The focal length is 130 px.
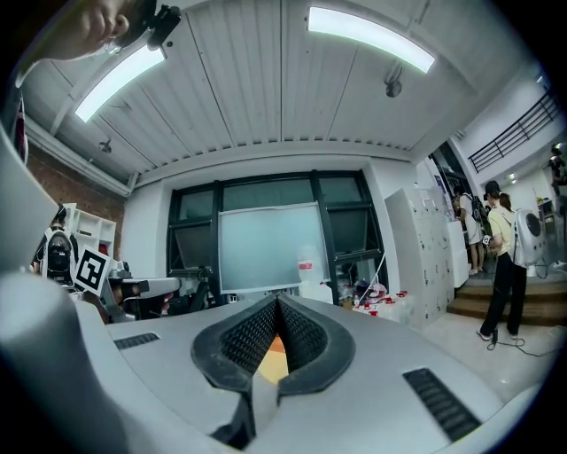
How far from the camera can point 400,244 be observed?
58.10 inches

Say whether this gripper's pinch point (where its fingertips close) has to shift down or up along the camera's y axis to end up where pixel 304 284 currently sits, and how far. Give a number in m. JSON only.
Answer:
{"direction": "down", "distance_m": 0.508}

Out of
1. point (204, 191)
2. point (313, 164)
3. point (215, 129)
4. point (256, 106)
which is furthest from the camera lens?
point (204, 191)

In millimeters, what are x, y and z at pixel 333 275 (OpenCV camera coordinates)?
(718, 676, 1750)

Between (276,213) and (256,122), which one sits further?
(276,213)

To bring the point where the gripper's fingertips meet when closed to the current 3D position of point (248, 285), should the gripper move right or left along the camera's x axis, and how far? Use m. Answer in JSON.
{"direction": "left", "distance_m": 0.473}

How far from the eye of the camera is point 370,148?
1.88 m

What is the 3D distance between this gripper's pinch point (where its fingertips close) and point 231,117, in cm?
192.1

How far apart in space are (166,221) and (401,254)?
3.62 meters

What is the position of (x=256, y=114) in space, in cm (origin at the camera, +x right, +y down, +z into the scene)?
(-31.2, -135.7, 132.1)

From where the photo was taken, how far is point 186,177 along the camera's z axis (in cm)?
181.0

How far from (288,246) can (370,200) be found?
1.58 m

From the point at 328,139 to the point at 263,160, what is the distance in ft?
3.51

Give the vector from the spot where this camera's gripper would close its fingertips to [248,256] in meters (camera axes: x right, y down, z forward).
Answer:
(-0.479, 0.371, 1.757)

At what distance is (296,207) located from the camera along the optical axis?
6.719ft

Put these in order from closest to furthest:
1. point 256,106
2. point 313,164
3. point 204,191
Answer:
point 256,106 → point 313,164 → point 204,191

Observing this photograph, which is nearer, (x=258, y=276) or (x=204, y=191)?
(x=258, y=276)

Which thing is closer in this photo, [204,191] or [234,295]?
[234,295]

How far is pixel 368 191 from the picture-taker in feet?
6.71

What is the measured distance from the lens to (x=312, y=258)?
4.339 feet

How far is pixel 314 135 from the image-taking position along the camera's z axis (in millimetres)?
1725

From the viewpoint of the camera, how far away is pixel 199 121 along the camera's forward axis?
4.044 ft

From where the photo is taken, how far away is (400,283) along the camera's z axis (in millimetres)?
1427

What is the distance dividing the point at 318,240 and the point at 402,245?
47.02 inches

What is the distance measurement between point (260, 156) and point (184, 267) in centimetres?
220.6

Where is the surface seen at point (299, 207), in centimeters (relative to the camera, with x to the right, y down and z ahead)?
(25.8, -31.3, 205.0)

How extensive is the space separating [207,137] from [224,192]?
91.6cm
